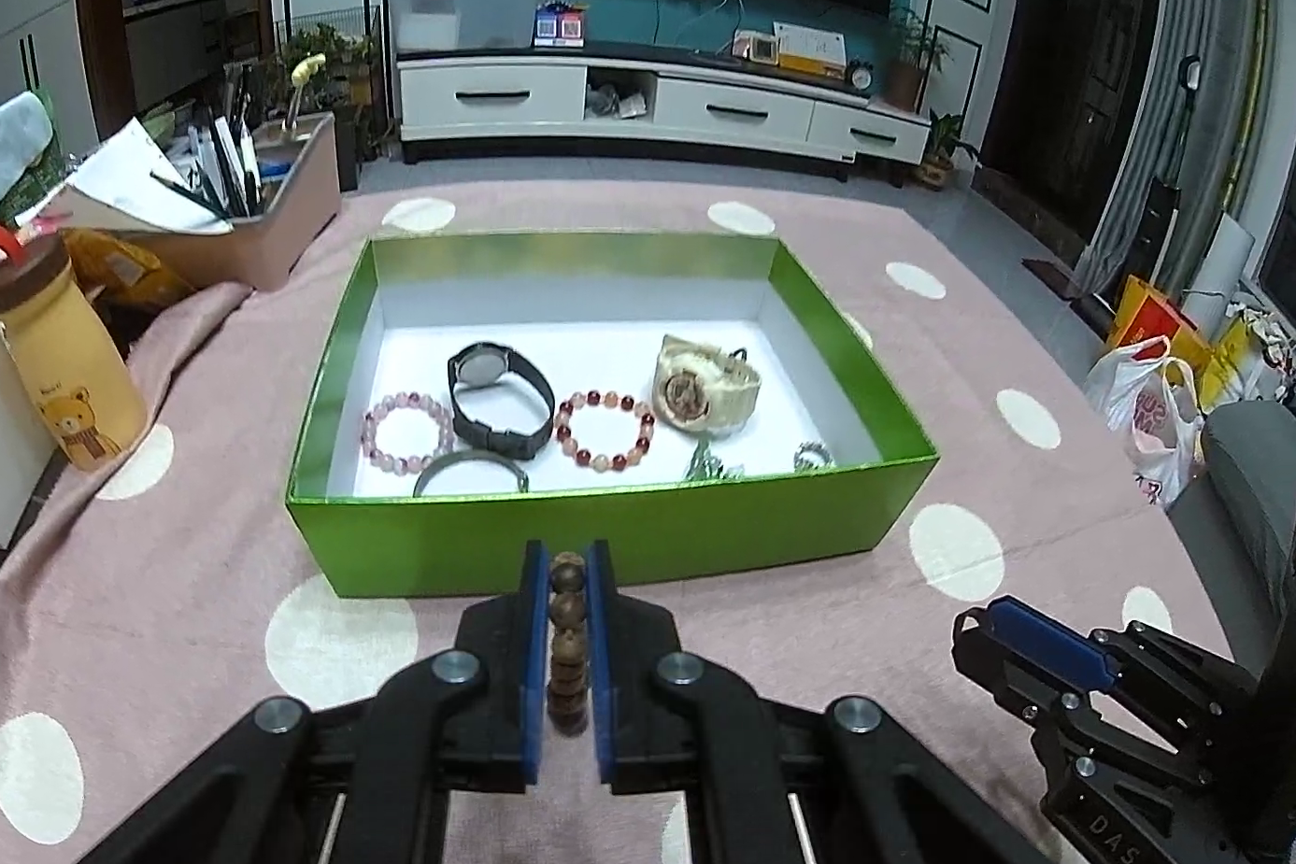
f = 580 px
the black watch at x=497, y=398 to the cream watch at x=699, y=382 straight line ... 11.8 centimetres
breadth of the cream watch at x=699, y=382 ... 6.2 centimetres
